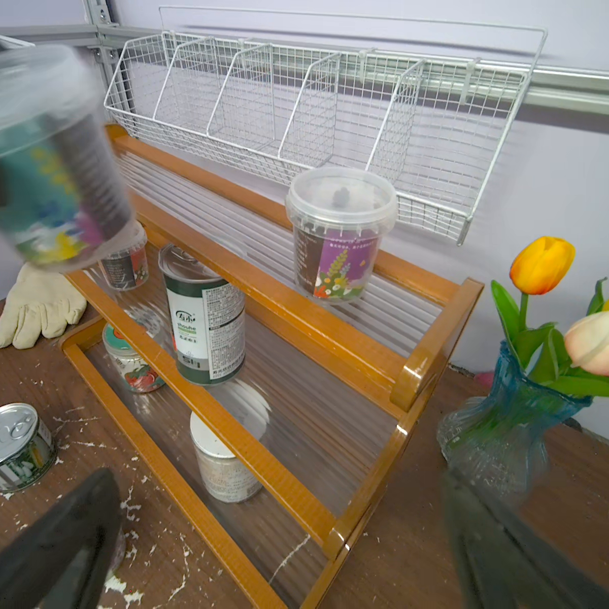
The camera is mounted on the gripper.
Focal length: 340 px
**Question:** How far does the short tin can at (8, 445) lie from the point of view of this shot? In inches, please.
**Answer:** 15in, roughly.

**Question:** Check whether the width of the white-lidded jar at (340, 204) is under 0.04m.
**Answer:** No.

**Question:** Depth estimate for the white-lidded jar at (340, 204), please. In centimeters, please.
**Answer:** That's 20cm.

